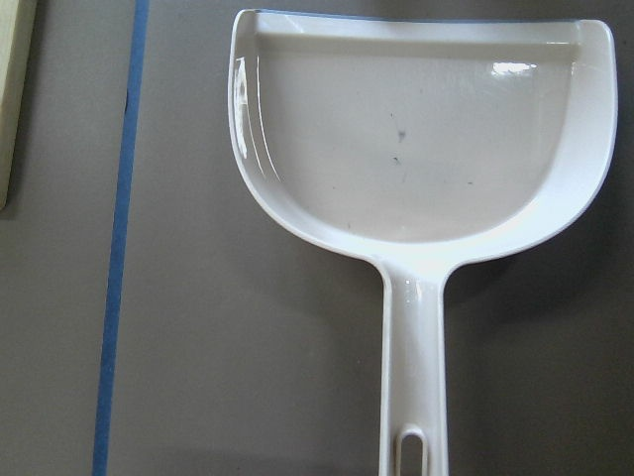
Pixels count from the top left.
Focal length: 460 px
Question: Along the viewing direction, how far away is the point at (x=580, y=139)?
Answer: Around 29.2 centimetres.

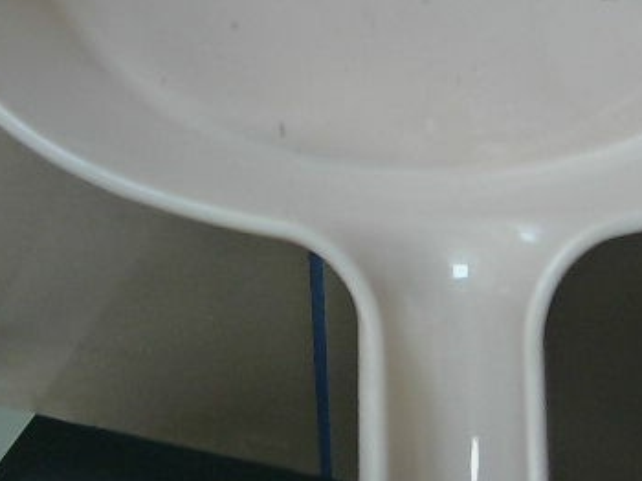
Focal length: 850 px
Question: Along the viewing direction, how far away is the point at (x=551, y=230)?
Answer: Around 12.8 centimetres.

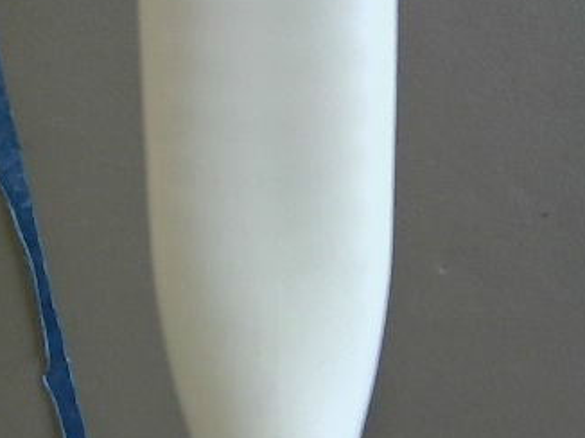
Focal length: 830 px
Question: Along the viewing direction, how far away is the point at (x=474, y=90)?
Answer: Around 24.3 centimetres.

